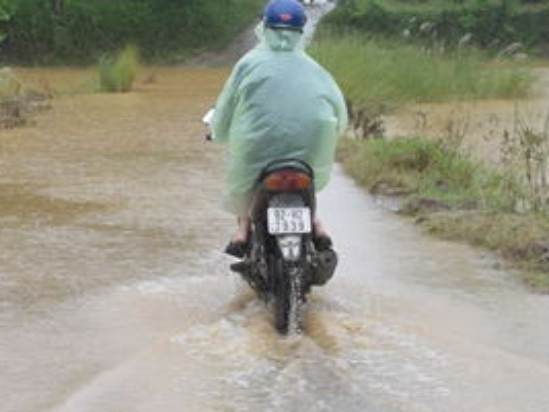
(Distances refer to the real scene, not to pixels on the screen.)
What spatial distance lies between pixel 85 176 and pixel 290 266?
720 centimetres

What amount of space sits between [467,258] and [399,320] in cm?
209

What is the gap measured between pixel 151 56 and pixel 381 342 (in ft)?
108

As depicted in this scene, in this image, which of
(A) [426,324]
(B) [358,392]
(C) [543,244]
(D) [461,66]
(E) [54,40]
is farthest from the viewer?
(E) [54,40]

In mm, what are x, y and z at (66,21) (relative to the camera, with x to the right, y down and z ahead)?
(-5429, -4798, 39192)

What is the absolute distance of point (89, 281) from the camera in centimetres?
910

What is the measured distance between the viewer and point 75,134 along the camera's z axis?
18.2 metres

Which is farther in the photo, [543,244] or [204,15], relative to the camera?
[204,15]

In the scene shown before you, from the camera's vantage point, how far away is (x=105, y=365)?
7.07 metres

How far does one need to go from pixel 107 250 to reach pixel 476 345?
349 centimetres

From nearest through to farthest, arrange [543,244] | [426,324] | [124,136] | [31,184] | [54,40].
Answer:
1. [426,324]
2. [543,244]
3. [31,184]
4. [124,136]
5. [54,40]

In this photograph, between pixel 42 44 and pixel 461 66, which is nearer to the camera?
pixel 461 66

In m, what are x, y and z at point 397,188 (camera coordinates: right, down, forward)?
(1.08, -0.15, 12.99)

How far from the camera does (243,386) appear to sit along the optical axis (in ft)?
21.8

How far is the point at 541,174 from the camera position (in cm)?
1123

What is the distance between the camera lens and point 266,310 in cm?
813

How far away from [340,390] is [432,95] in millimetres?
15381

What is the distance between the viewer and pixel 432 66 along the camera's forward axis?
22357mm

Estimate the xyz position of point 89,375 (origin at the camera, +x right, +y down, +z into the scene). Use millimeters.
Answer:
(-862, 790, 6889)

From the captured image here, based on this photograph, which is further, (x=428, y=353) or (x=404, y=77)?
(x=404, y=77)

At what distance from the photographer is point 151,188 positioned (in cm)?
1340

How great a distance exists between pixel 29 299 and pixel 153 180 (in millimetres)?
5510

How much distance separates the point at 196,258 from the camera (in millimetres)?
9855
